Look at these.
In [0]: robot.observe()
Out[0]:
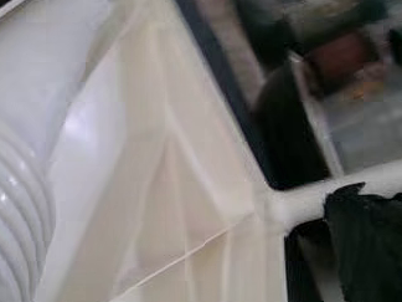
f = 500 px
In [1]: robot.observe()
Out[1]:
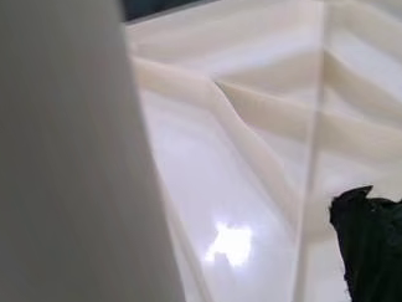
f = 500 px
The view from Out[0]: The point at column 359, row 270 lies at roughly 4 inches from the camera.
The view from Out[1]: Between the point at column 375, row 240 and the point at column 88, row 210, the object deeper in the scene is the point at column 375, row 240.
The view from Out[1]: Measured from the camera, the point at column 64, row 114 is 2 inches away.
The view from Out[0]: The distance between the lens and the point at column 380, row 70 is 34 inches.
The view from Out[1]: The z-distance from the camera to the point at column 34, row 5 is 2 inches.
